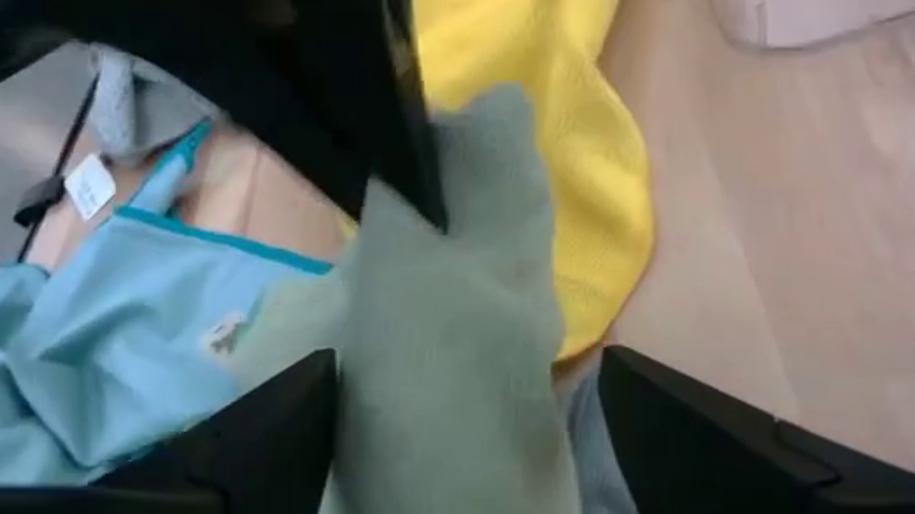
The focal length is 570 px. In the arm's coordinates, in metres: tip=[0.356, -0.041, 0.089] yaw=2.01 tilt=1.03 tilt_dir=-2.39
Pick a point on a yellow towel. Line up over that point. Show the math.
Yellow towel: pixel (512, 9)
Where the gripper would land: (467, 370)
Gap right in the image: about 0.012 m
Gap up in the image: about 0.188 m
Image right, in the arm's axes = (cos(yaw), sin(yaw)) = (cos(2.01), sin(2.01)) = (-0.425, 0.905)
Image up, in the arm's axes = (-sin(yaw), cos(yaw)) = (-0.905, -0.425)
Move = gap right * image right + gap up * image up = 0.012 * (-0.425, 0.905) + 0.188 * (-0.905, -0.425) = (-0.175, -0.069) m
Target = tip + move = (0.356, -0.041) + (-0.175, -0.069) = (0.181, -0.110) m
Distance to move = sqrt((-0.175)^2 + (-0.069)^2) = 0.188 m
Lined up to begin with (within 0.02 m)? 0.188 >= 0.02, so no
